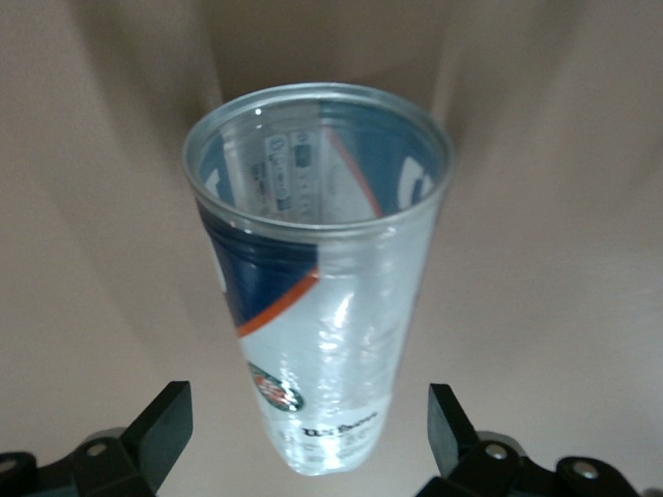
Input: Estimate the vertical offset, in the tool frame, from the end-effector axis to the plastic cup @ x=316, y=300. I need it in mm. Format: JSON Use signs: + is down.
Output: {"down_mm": -54}
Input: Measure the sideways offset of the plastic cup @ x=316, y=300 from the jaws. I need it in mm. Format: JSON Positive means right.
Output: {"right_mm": 6}
